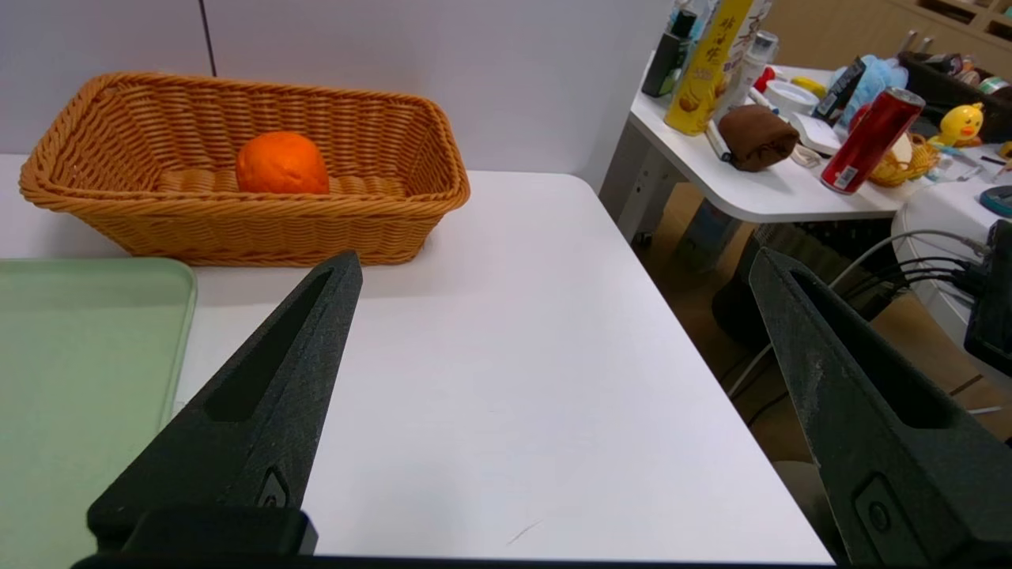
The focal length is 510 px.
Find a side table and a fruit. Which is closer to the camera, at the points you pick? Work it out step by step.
Side table: at (759, 190), depth ≈ 70.9 cm
Fruit: at (282, 163), depth ≈ 39.7 cm
Depths: 39.7 < 70.9
Closer to the camera: fruit
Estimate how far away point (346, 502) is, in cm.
29.8
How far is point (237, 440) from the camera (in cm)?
6.9
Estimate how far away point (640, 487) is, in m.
0.342
